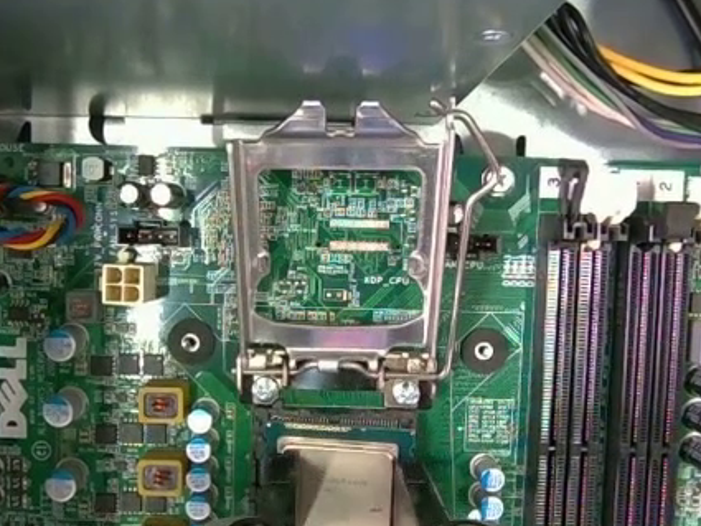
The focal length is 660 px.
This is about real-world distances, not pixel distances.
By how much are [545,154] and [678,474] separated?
9.1 centimetres

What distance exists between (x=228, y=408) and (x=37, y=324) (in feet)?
0.176

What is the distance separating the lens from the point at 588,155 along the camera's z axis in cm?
17.6

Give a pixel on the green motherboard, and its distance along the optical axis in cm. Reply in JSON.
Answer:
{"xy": [12, 399], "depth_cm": 16.3}

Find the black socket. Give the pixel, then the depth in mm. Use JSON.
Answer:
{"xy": [340, 424], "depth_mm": 162}

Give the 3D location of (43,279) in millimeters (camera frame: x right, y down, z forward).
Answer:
(-78, 4, 163)

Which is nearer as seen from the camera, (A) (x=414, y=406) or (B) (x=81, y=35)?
(B) (x=81, y=35)

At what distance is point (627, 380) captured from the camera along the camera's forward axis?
16.4 cm

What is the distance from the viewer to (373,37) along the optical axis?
10.0cm

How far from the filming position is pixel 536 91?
17.5 cm

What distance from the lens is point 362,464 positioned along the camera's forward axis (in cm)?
15.8

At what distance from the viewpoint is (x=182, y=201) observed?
161mm

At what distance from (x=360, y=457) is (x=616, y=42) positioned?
0.420ft

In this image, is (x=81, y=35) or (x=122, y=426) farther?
(x=122, y=426)

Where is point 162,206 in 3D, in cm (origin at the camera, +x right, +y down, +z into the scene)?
(-4.6, -1.4, 15.9)

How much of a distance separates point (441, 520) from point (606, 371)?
6.8cm

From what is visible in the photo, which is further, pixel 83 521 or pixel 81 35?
pixel 83 521

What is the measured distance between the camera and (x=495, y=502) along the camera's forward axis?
6.38 inches

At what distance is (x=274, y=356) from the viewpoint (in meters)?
0.162

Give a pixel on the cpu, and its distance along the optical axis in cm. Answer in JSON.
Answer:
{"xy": [340, 505], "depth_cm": 15.8}
